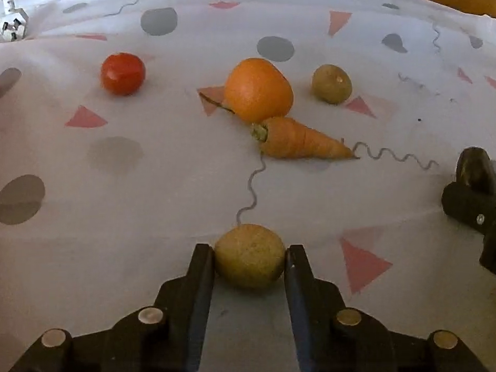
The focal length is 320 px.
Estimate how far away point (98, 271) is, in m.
0.113
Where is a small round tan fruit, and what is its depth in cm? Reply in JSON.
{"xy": [251, 252], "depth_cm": 11.0}
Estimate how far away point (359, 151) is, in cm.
18.5
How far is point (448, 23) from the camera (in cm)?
38.9
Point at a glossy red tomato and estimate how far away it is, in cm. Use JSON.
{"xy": [122, 72], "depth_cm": 17.8}
